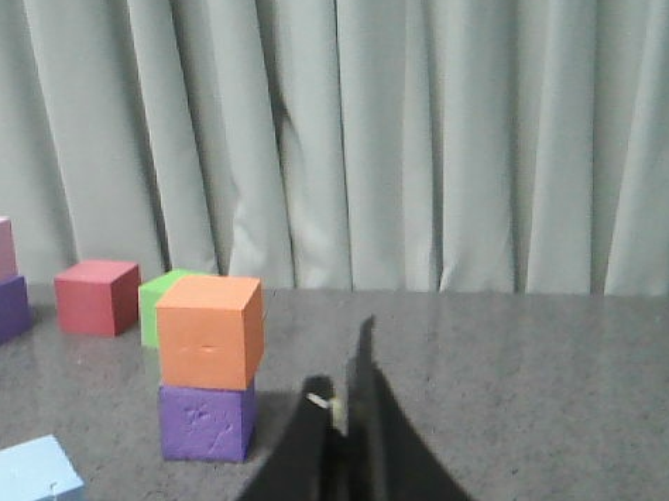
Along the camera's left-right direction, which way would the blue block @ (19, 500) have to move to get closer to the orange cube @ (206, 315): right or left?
right
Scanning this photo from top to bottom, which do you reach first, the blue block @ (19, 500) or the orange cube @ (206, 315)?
the orange cube
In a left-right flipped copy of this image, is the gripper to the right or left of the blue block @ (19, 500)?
left
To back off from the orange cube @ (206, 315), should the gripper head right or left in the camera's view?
right
